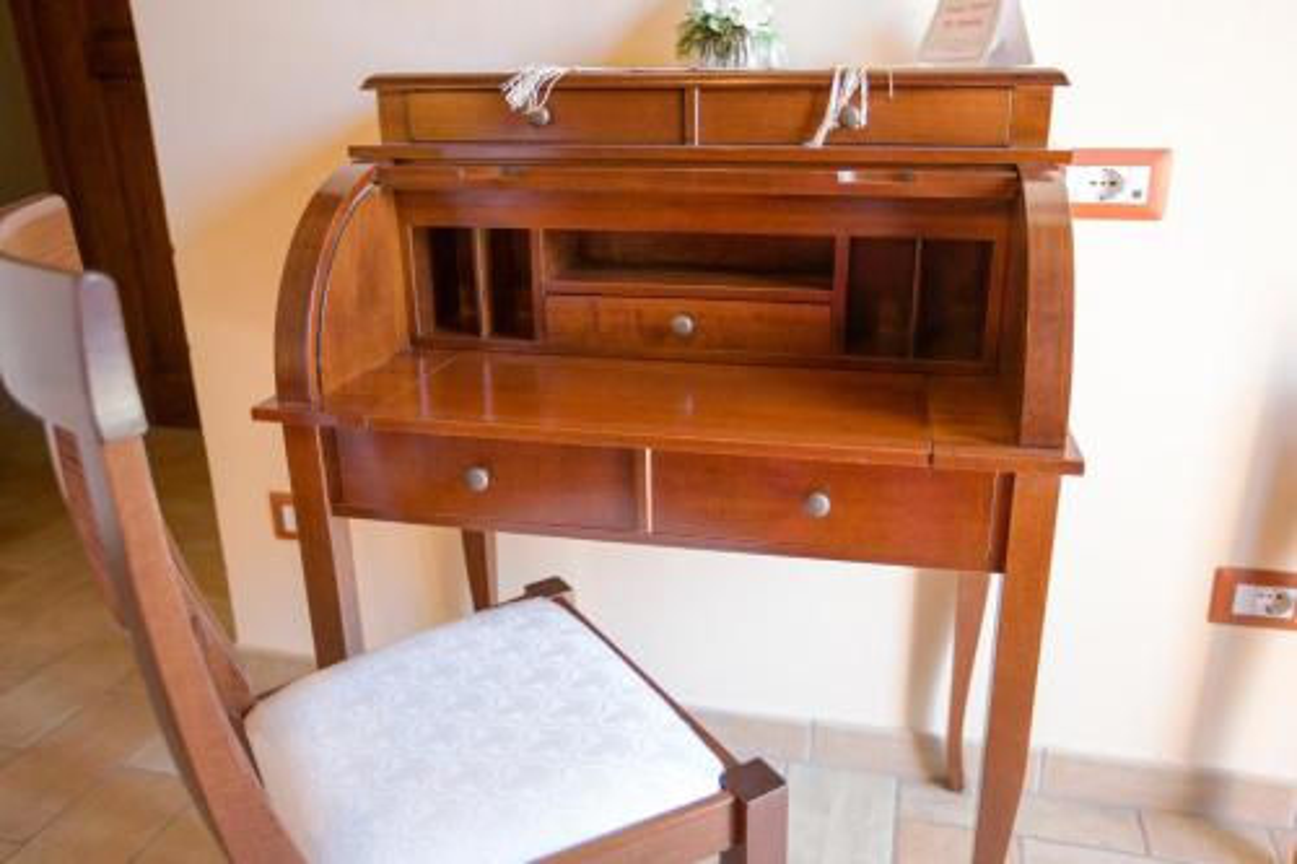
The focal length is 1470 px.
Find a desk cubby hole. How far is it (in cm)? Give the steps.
Pixel: (691, 263)
Opposite edges: (548, 260), (831, 268)
Span in the image = √((831 - 548)² + (268 - 260)²) = 283 px
Real span ≈ 36.3 cm
Depth = focal length × real span / span in the image = 1470 × 36.3 / 283 = 188.6 cm
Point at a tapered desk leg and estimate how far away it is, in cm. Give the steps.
Pixel: (1015, 662)
Opposite edges: (989, 860), (1041, 476)
Span in the image = √((1041 - 989)² + (860 - 476)²) = 388 px
Real span ≈ 41.8 cm
Depth = focal length × real span / span in the image = 1470 × 41.8 / 388 = 158.4 cm
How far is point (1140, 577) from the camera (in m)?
1.980
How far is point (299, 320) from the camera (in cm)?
165.2
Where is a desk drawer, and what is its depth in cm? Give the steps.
Pixel: (828, 509)
Opposite edges: (654, 494), (992, 522)
Span in the image = √((992 - 654)² + (522 - 494)²) = 339 px
Real span ≈ 36.8 cm
Depth = focal length × real span / span in the image = 1470 × 36.8 / 339 = 159.6 cm
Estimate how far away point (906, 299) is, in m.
1.831
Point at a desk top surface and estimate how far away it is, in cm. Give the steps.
Pixel: (683, 406)
Opposite edges: (263, 406), (1080, 460)
Span in the image = √((1080 - 263)² + (460 - 406)²) = 819 px
Real span ≈ 91.9 cm
Depth = focal length × real span / span in the image = 1470 × 91.9 / 819 = 164.9 cm
